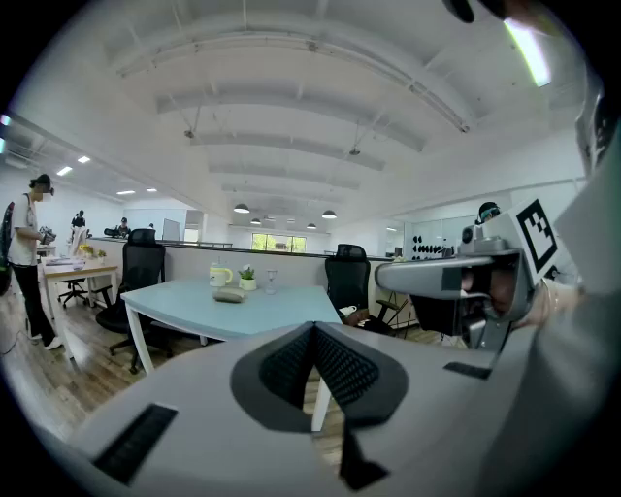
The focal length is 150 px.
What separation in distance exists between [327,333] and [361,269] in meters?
1.487

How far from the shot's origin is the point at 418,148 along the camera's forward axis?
2.492m

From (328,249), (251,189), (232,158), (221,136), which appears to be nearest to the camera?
(221,136)

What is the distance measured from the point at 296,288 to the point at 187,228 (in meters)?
5.813

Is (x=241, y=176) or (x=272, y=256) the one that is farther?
(x=241, y=176)

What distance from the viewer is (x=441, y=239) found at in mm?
3722

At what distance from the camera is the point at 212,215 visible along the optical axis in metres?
5.190

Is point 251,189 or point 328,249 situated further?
point 328,249

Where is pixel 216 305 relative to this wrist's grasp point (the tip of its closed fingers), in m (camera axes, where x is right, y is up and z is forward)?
(-0.491, -0.228, 0.537)

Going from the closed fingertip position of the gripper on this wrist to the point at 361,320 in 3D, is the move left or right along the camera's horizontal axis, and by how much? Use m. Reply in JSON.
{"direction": "right", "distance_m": 0.463}

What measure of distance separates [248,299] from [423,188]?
400.6 centimetres

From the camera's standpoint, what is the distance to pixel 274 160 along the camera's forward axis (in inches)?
154.08

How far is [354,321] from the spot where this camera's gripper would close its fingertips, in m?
1.316

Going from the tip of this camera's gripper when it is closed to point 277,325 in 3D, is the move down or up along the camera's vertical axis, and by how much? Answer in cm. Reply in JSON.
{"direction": "down", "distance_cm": 25.8}

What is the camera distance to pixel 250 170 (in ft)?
14.038

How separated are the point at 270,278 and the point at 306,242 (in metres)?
5.559

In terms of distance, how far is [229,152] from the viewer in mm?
3401

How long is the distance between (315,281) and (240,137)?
397.9cm

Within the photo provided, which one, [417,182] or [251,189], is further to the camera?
[251,189]

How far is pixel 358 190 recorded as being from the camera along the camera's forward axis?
16.796 feet

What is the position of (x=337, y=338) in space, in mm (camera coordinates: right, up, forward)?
(16, -54, 81)

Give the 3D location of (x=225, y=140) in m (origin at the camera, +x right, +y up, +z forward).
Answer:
(-2.161, 2.785, 2.859)

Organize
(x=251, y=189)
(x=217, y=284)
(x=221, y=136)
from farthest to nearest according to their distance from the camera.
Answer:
1. (x=251, y=189)
2. (x=221, y=136)
3. (x=217, y=284)

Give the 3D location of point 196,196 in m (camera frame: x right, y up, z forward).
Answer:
(-3.638, 1.711, 3.786)

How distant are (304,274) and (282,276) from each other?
0.705ft

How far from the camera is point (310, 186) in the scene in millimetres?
5113

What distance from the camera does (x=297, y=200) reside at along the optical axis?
6.144 meters
